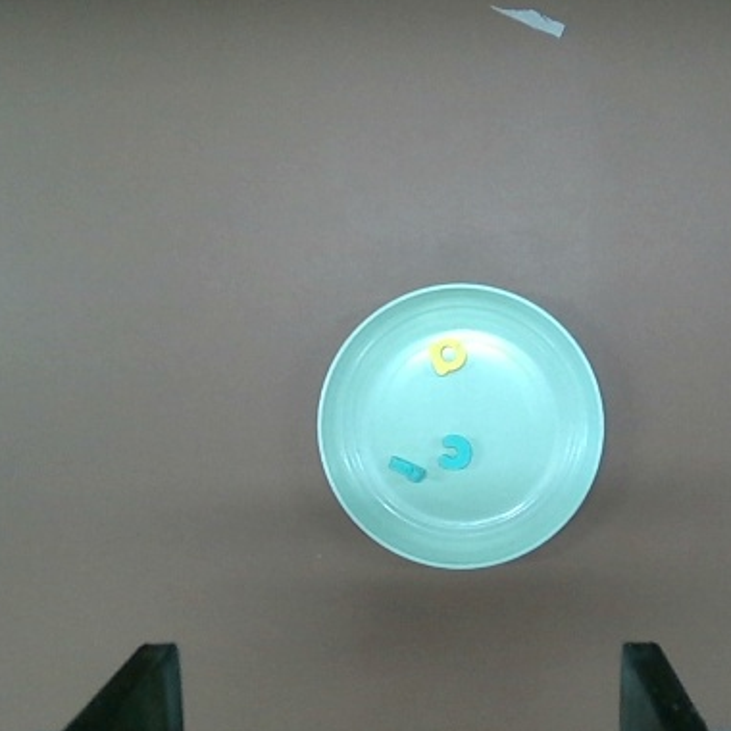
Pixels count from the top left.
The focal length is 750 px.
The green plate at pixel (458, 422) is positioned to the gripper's right.
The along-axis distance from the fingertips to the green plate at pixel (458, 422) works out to three hundred seventy-two millimetres.
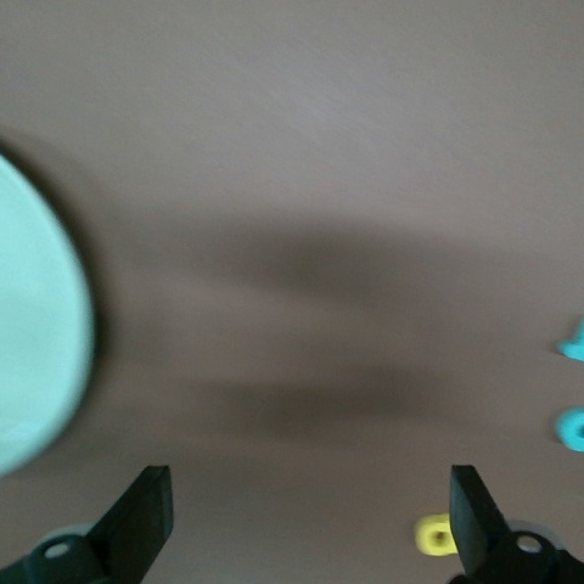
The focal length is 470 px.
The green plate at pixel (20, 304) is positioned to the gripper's left.
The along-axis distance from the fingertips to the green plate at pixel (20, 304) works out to eighty-seven millimetres.
